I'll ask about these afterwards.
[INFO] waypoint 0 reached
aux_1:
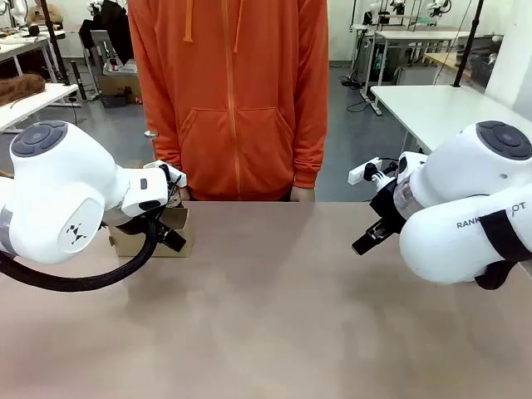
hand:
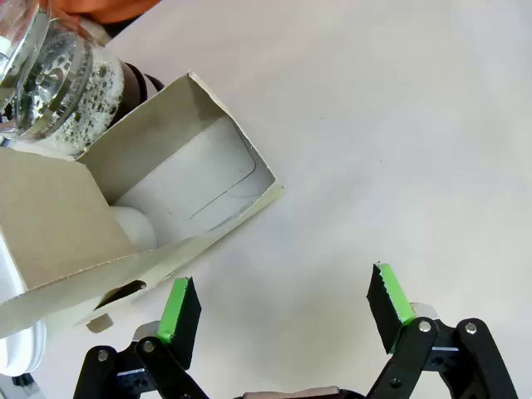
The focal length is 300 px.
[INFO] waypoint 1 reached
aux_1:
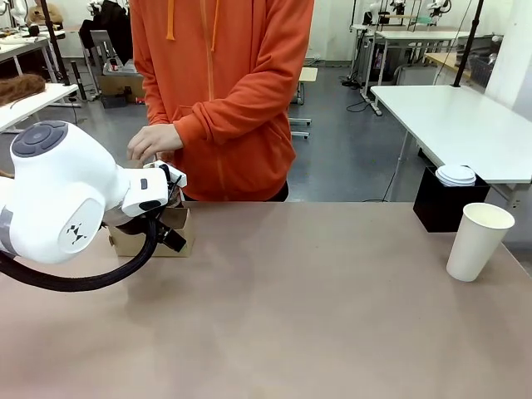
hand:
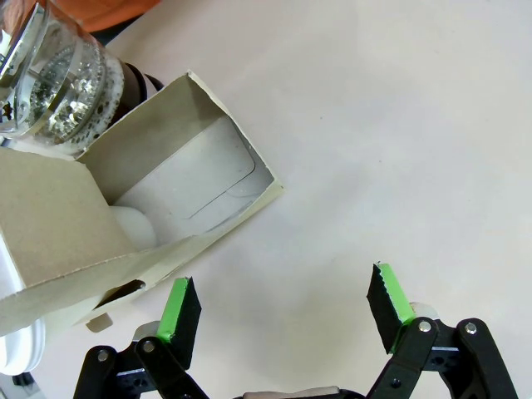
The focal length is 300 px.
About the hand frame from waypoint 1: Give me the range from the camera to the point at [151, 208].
25.8 cm
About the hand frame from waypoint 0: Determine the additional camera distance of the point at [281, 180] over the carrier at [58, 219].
12.5 cm
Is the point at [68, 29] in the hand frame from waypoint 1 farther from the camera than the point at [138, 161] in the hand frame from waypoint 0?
no
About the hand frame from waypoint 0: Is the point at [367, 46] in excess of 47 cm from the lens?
no
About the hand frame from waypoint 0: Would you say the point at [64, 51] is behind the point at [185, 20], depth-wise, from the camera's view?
no
